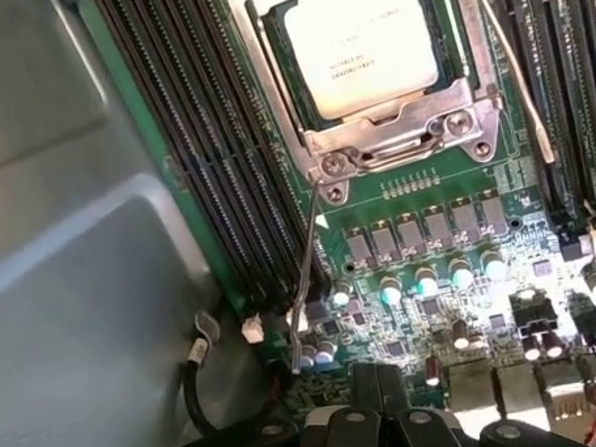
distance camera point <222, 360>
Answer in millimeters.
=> 216
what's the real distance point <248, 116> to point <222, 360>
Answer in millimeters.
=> 100
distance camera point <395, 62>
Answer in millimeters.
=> 166
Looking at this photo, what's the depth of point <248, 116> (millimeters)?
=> 186
